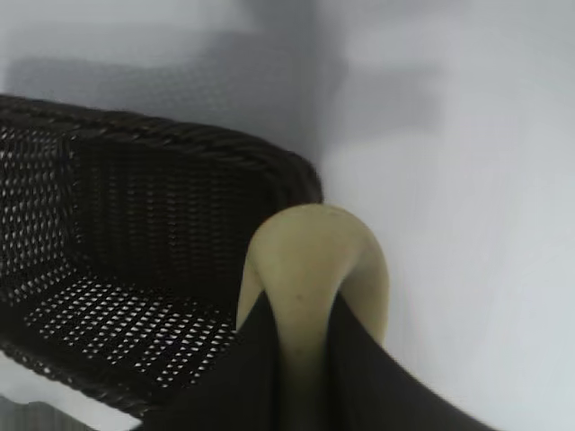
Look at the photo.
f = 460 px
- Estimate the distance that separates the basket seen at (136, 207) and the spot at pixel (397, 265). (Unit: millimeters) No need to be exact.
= 206
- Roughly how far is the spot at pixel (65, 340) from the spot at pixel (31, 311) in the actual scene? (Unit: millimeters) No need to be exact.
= 49
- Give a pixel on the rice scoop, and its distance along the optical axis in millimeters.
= Can't see any rice scoop.
